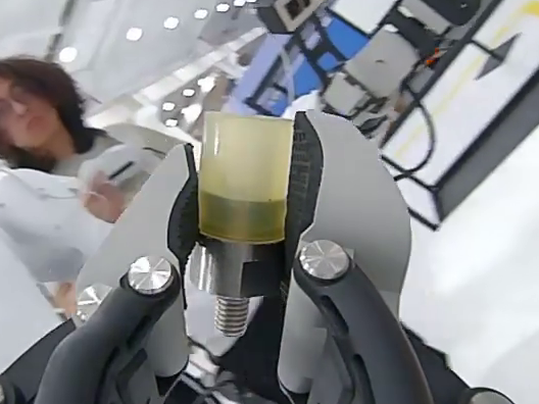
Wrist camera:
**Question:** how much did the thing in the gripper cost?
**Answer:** i can't tell its price from the photo.

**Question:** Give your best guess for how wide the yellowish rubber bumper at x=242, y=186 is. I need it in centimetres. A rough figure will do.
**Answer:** 2

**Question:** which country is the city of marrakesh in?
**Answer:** morocco

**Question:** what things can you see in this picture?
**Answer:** a gripper holding a yellowish cylinder with a metal threaded end, a person with dark hair, some equipment in the background and ceiling lights.

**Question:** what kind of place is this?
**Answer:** it looks like a bright indoor space with lots of round ceiling lights, maybe a lab or an exhibition hall.

